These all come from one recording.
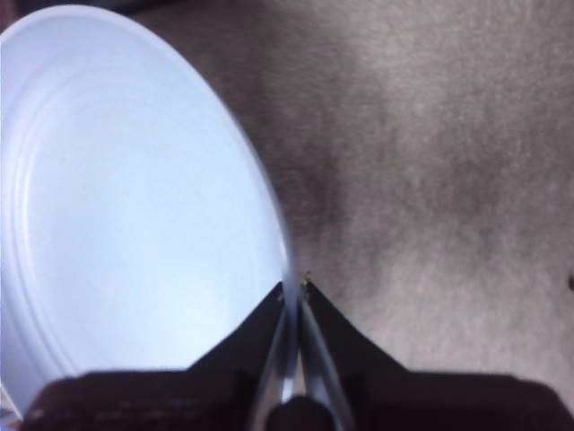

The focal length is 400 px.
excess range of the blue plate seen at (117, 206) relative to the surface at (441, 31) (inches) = 1.1
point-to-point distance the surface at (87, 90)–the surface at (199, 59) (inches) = 2.3
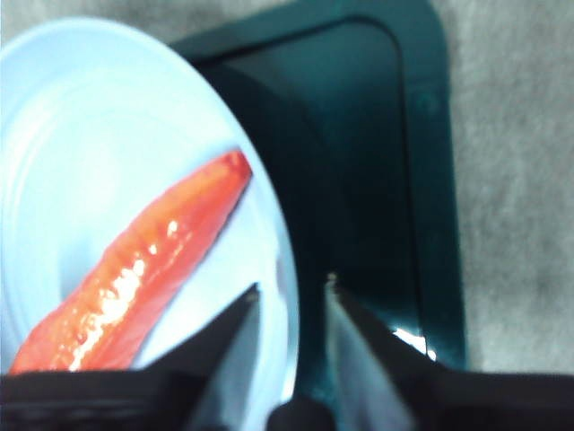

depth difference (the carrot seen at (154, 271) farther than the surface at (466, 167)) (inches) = 0.9
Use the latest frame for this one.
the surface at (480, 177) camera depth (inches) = 4.7
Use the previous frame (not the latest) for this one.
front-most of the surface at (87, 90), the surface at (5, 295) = surface at (87, 90)
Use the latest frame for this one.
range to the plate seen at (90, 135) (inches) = 7.0
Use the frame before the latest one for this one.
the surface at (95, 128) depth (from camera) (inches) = 6.7
